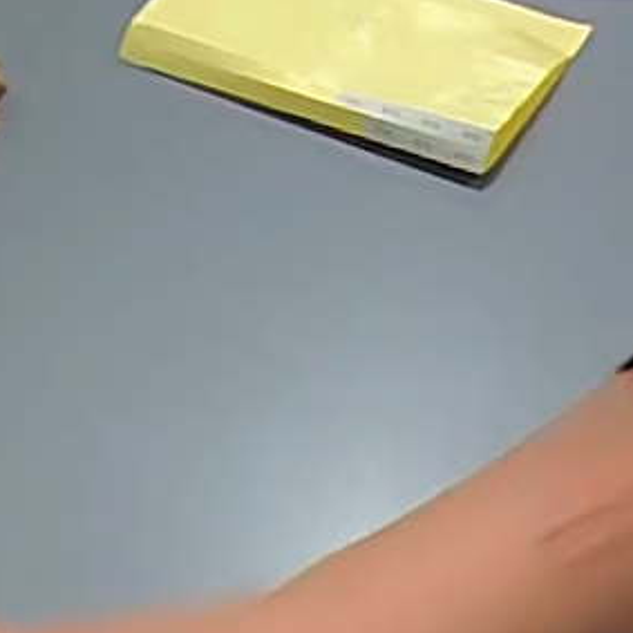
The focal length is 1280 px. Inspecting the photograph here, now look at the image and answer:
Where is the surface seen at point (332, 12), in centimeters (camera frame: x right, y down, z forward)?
(0.7, -14.5, 61.0)

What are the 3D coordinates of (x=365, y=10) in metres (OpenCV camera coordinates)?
(0.023, -0.146, 0.612)

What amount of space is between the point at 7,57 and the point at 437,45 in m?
0.235

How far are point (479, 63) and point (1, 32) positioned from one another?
0.260 m

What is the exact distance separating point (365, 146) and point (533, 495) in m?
0.276

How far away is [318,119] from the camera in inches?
22.50

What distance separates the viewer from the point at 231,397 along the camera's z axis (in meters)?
0.702

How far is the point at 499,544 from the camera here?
12.25 inches

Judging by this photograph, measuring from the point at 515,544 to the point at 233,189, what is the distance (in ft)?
1.108

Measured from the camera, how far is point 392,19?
2.001 ft

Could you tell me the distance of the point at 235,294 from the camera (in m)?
0.657

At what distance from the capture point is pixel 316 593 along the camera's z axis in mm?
315

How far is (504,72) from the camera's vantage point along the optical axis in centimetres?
58.3

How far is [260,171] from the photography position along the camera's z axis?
0.599 m

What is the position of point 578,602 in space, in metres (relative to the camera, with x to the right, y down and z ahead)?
(0.062, 0.068, 0.306)

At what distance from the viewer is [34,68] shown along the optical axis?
2.179 feet

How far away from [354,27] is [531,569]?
35.8 centimetres
